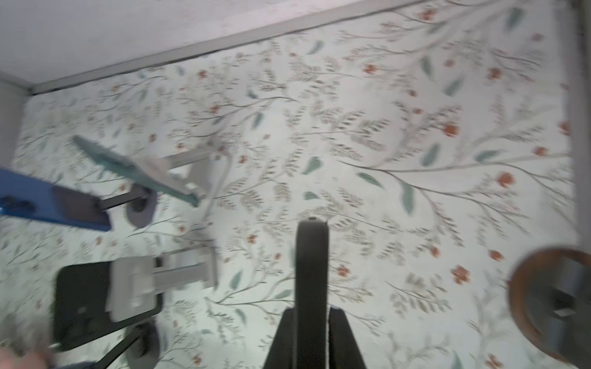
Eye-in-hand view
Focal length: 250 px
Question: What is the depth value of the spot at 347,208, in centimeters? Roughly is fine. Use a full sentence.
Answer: The camera sees the spot at 347,208 at a depth of 32 cm.

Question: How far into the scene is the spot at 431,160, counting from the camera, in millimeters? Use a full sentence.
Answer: The spot at 431,160 has a depth from the camera of 283 mm.

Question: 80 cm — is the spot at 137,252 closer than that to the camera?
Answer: Yep

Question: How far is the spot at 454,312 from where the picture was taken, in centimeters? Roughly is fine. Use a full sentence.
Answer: The camera is separated from the spot at 454,312 by 26 cm.

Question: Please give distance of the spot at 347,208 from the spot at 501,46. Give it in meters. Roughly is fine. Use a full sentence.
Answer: The distance from the spot at 347,208 to the spot at 501,46 is 0.25 m.

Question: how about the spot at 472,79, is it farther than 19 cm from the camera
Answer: Yep

